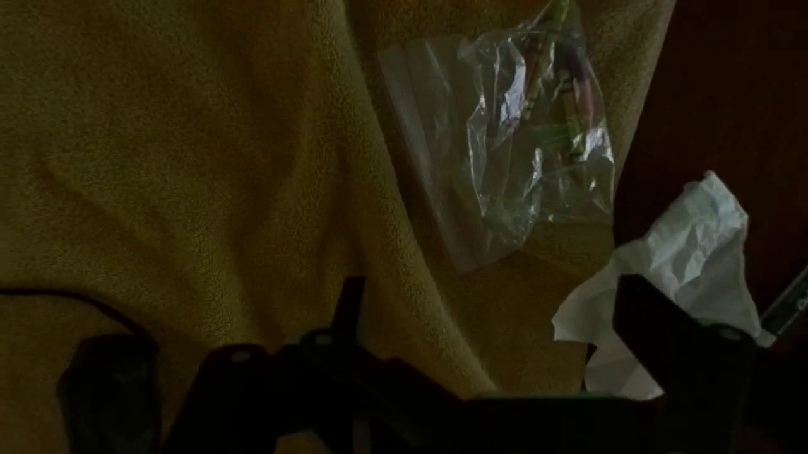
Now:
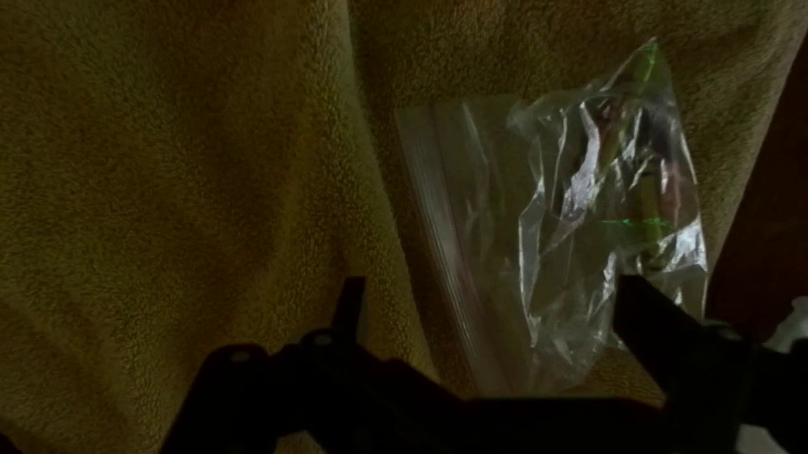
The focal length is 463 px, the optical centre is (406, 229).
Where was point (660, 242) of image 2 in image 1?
[574, 139]
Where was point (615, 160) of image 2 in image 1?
[539, 80]
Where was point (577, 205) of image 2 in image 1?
[512, 115]
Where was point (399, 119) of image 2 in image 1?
[382, 57]
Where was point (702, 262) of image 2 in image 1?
[608, 155]
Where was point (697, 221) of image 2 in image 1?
[602, 123]
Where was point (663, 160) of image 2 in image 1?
[574, 79]
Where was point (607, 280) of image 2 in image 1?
[535, 168]
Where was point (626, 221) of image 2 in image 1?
[550, 125]
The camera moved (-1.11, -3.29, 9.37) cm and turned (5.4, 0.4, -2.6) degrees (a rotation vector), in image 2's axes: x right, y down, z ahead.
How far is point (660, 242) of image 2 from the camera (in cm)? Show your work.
Match in image 1: (574, 139)
Lens distortion: small
Corrected for the turn = (574, 139) rotated by (-5.4, -0.4, 2.6) degrees = (571, 191)
Parallax in x = 571 - 660 = -89 px
Pixels from centre = 571 - 406 = 165 px
Depth = (focal length * move right - pixels from centre * move ahead) / parallax = (463 * (-1.11) - 165 * 9.37) / (-89) = (-513.93 - 1546.05) / (-89) = -2059.98 / (-89) = 23.1 cm
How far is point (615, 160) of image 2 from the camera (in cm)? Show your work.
Match in image 1: (539, 80)
Lens distortion: small
Corrected for the turn = (539, 80) rotated by (-5.4, -0.4, 2.6) degrees = (538, 133)
Parallax in x = 538 - 615 = -77 px
Pixels from centre = 538 - 406 = 132 px
Depth = (focal length * move right - pixels from centre * move ahead) / parallax = (463 * (-1.11) - 132 * 9.37) / (-77) = (-513.93 - 1236.84) / (-77) = -1750.77 / (-77) = 22.7 cm
